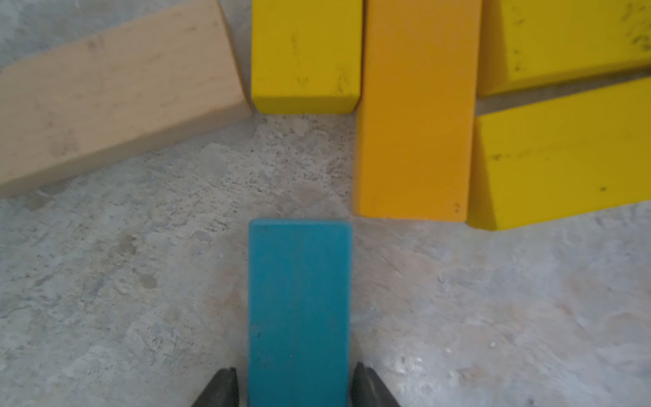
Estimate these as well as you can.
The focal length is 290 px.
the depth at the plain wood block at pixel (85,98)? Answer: 0.073 m
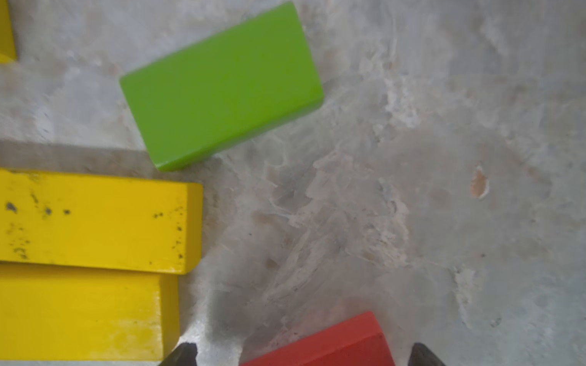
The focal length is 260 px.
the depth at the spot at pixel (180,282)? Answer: 0.105 m
